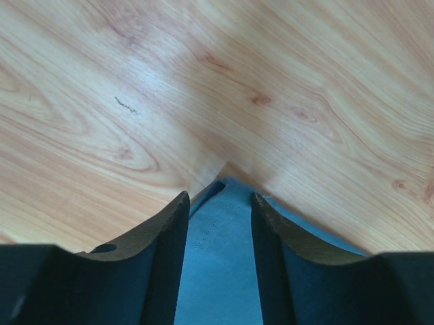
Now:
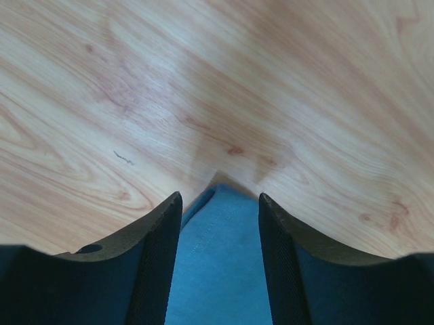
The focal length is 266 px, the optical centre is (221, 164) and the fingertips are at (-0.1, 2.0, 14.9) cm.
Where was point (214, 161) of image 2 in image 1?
[236, 112]
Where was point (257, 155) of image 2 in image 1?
[286, 106]
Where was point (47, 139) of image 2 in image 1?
[32, 79]
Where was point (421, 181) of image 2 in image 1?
out of view
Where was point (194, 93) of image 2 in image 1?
[218, 22]
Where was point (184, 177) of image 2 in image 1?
[199, 132]
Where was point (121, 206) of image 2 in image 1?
[122, 166]
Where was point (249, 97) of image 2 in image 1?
[284, 31]
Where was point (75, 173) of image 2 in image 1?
[67, 125]
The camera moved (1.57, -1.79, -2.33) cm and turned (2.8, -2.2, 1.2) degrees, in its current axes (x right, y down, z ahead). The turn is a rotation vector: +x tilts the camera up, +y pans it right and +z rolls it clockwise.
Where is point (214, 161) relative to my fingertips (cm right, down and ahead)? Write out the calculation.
Same point in image 1: (236, 112)
Lens distortion: small
With the camera's turn undone = (236, 112) rotated by (-2.8, 2.2, -1.2) degrees = (245, 125)
Disparity in y = 125 - 161 = -36 px
Pixels from centre = 125 - 164 = -39 px
Depth = (focal length * move down - pixels from centre * move ahead) / disparity = (266 * (-1.79) - (-39) * (-2.33)) / (-36) = (-476.14 - 90.87) / (-36) = -567.01 / (-36) = 15.8 cm
Right of the camera = (x - centre x) * depth / focal length = (214 - 221) * 15.8 / 266 = -0.4 cm
Down from the camera = (y - centre y) * depth / focal length = (161 - 164) * 15.8 / 266 = -0.2 cm
From the fingertips = (right, down, depth) - fingertips = (-0.4, -0.2, 15.8) - (-0.1, 2.0, 14.9) = (-0.3, -2.2, 0.9) cm
If I closed now, would that point be between the fingertips? no
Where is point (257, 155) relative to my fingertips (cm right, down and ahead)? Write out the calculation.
Same point in image 1: (286, 106)
Lens distortion: small
With the camera's turn undone = (286, 106) rotated by (-2.8, 2.2, -1.2) degrees = (295, 118)
Disparity in x = 295 - 257 = 38 px
Pixels from centre = 295 - 221 = 74 px
Depth = (focal length * move right - pixels from centre * move ahead) / disparity = (266 * 1.57 - 74 * (-2.33)) / 38 = (417.62 - (-172.42)) / 38 = 590.04 / 38 = 15.5 cm
Right of the camera = (x - centre x) * depth / focal length = (257 - 221) * 15.5 / 266 = 2.1 cm
Down from the camera = (y - centre y) * depth / focal length = (155 - 164) * 15.5 / 266 = -0.5 cm
From the fingertips = (right, down, depth) - fingertips = (2.1, -0.5, 15.5) - (-0.1, 2.0, 14.9) = (2.2, -2.5, 0.6) cm
If I closed now, would that point be between the fingertips? no
